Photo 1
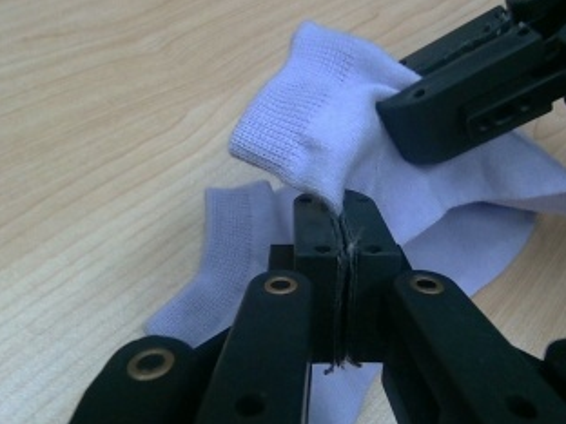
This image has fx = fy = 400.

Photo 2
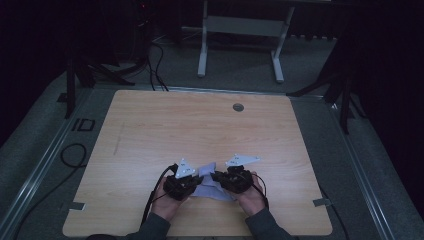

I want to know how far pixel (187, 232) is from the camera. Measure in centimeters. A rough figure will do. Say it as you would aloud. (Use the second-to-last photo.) sixteen centimetres
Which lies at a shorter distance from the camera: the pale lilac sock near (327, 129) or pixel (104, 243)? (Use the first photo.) the pale lilac sock near (327, 129)
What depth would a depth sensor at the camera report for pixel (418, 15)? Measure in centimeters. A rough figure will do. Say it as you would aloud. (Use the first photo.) twenty-seven centimetres
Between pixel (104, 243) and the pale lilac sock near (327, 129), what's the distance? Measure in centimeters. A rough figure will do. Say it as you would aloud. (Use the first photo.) eleven centimetres
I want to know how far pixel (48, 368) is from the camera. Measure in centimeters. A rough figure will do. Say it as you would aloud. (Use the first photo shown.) thirteen centimetres
